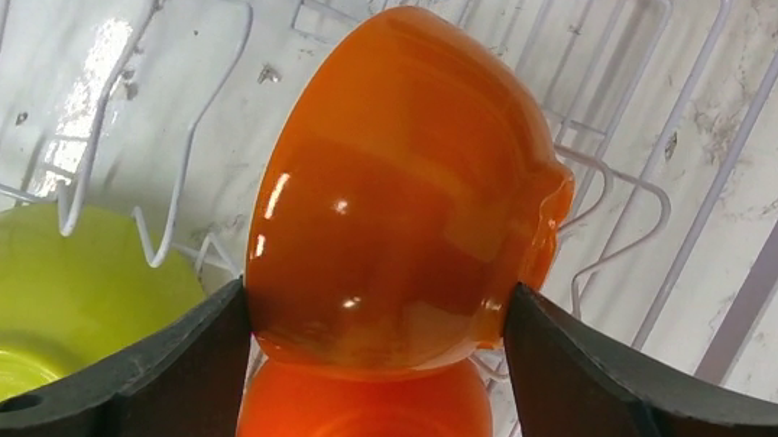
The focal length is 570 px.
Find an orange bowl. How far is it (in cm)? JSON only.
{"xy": [414, 193], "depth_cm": 12.8}
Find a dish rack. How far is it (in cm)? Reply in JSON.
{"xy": [161, 12], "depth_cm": 22.9}
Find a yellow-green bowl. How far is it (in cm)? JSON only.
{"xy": [29, 303], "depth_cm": 16.6}
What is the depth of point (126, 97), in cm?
23.4
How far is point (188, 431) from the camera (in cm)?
9.9
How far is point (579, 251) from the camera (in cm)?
27.7
